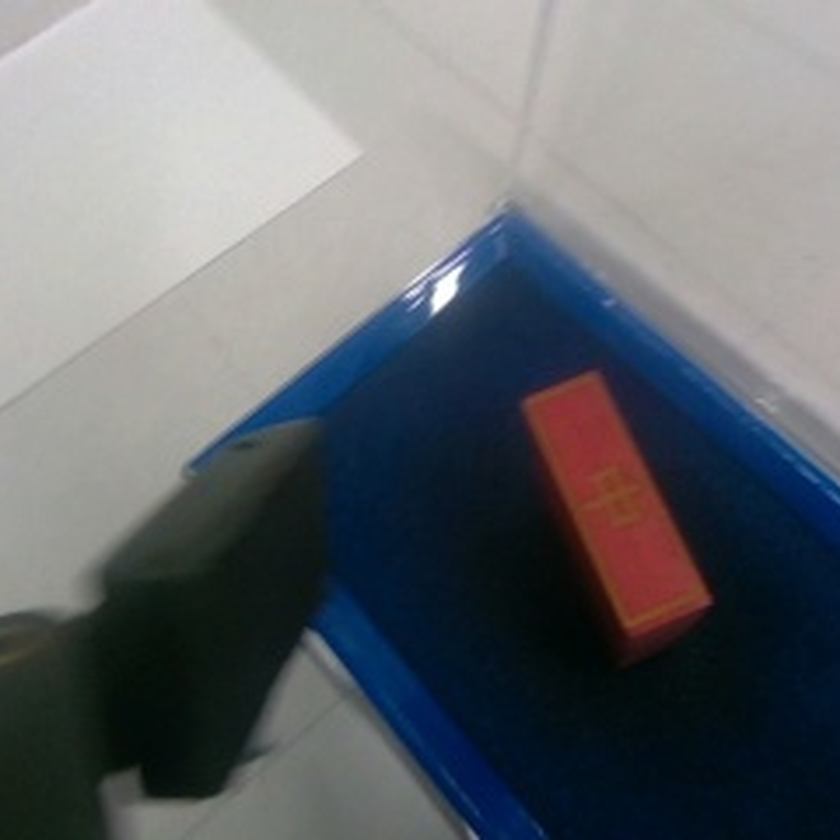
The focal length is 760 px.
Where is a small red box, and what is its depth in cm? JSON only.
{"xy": [617, 516], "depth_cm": 9.1}
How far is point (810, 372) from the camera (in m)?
0.159
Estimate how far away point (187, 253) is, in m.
0.184
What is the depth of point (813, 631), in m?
0.124
